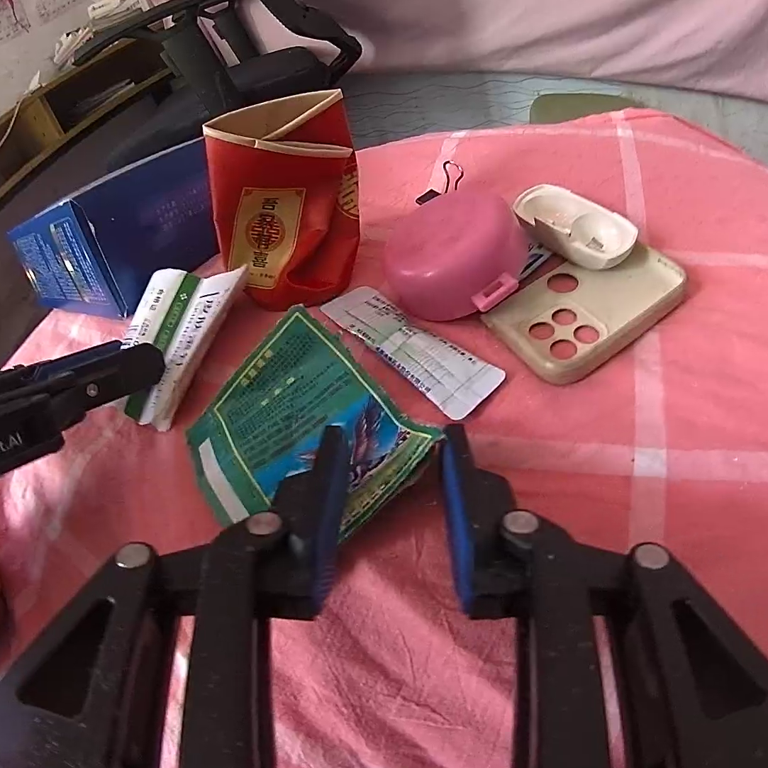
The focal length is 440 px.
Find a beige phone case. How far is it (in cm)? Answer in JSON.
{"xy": [596, 321], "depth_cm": 13.3}
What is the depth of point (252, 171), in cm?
16.2
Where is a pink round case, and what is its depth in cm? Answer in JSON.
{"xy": [454, 257], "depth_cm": 14.4}
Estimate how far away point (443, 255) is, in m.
0.145
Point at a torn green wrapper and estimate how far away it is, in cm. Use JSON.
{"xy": [284, 420], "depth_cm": 12.8}
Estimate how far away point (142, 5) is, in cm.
81.0
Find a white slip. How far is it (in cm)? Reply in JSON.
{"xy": [412, 349], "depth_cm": 14.6}
